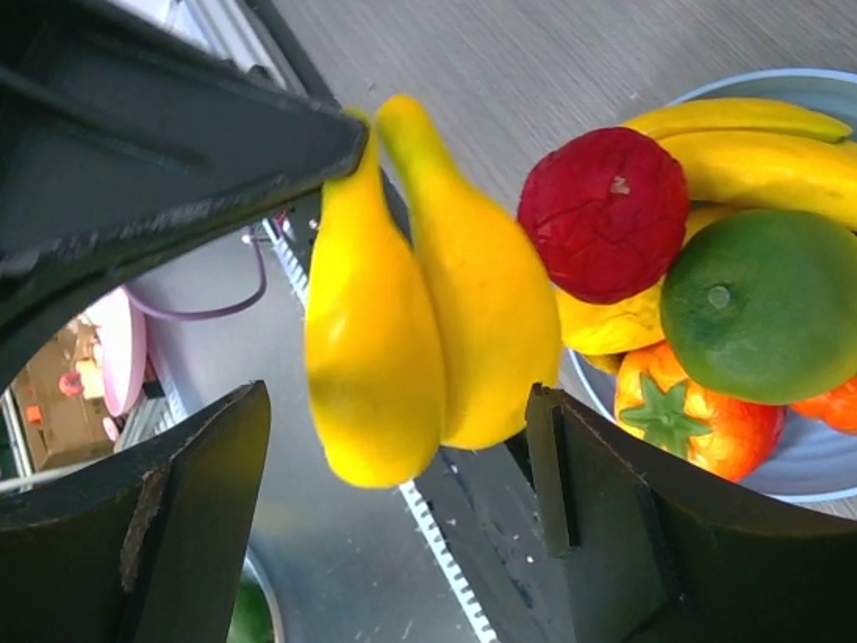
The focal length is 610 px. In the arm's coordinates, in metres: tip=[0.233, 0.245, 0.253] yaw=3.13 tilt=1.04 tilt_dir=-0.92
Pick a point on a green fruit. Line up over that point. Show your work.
Green fruit: at (770, 304)
Spot straight below the gripper: (399, 400)
Offset right in the image ≈ 0.045 m
Offset up in the image ≈ 0.020 m
Image right, in the arm's axes = (cos(yaw), sin(yaw)) = (cos(3.13), sin(3.13)) = (-1.000, 0.012)
Image up, in the arm's axes = (-sin(yaw), cos(yaw)) = (-0.012, -1.000)
Move = offset right * image right + offset up * image up = 0.045 * (-1.000, 0.012) + 0.020 * (-0.012, -1.000) = (-0.045, -0.019) m
Target = tip + move = (0.233, 0.245) + (-0.045, -0.019) = (0.188, 0.226) m
Distance to move = sqrt((-0.045)^2 + (-0.019)^2) = 0.049 m
Lined up before moving (within 0.02 m)? 0.049 >= 0.02, so no
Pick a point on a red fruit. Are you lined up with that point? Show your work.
Red fruit: at (604, 211)
Spot straight below the gripper: (399, 400)
Offset right in the image ≈ -0.004 m
Offset up in the image ≈ 0.050 m
Image right, in the arm's axes = (cos(yaw), sin(yaw)) = (cos(3.13), sin(3.13)) = (-1.000, 0.012)
Image up, in the arm's axes = (-sin(yaw), cos(yaw)) = (-0.012, -1.000)
Move = offset right * image right + offset up * image up = -0.004 * (-1.000, 0.012) + 0.050 * (-0.012, -1.000) = (0.003, -0.050) m
Target = tip + move = (0.233, 0.245) + (0.003, -0.050) = (0.236, 0.195) m
Distance to move = sqrt(0.003^2 + (-0.050)^2) = 0.050 m
Lined up (within 0.02 m)? 0.050 >= 0.02, so no
